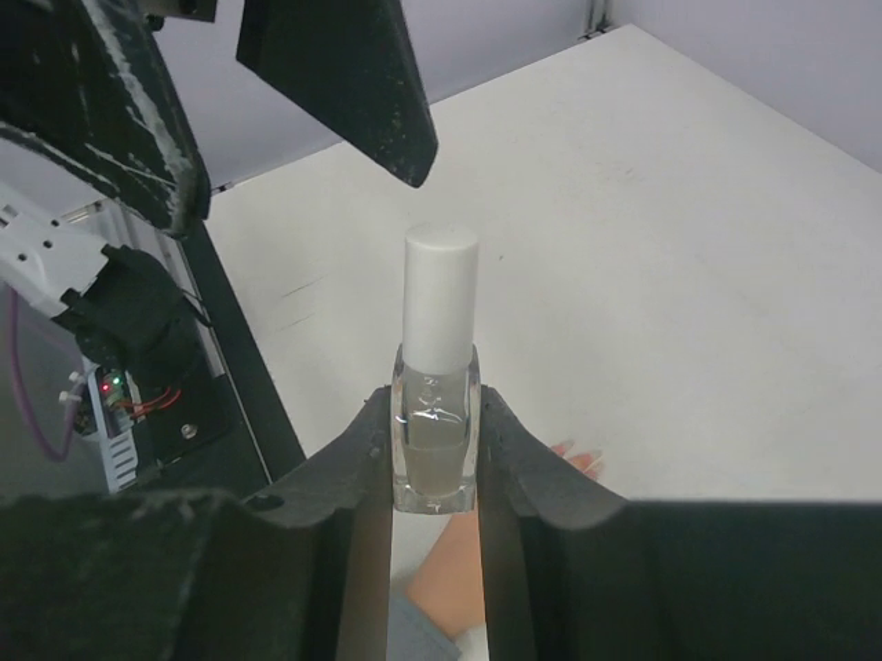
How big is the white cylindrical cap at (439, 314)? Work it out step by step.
Actual size ≈ 3.2 cm
Edge pixels: (438, 374), (442, 225)
Size in pixels = √((442 − 438)² + (374 − 225)²) = 149 px
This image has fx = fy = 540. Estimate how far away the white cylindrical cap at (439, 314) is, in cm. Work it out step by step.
Distance from the camera = focal length × actual size / size in pixels = 540 × 3.2 / 149 = 11.6 cm
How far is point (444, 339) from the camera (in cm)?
11.7
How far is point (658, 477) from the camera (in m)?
0.44
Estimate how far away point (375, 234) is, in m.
0.63
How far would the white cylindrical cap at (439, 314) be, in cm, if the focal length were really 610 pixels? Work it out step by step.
Distance from the camera = focal length × actual size / size in pixels = 610 × 3.2 / 149 = 13.1 cm
